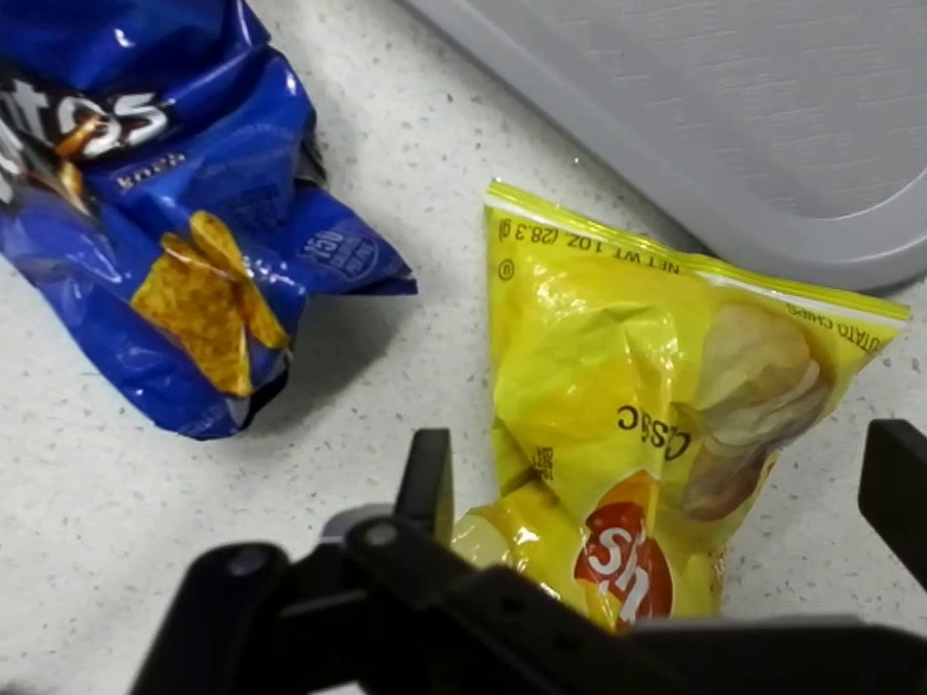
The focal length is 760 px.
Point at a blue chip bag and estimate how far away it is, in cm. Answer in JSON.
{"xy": [110, 116], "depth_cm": 19.0}
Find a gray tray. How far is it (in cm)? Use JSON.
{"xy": [835, 129], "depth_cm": 22.9}
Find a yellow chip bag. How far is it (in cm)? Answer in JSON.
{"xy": [677, 359], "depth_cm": 20.2}
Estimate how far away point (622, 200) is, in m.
0.239
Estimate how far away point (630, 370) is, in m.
0.208
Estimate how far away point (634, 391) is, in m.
0.210
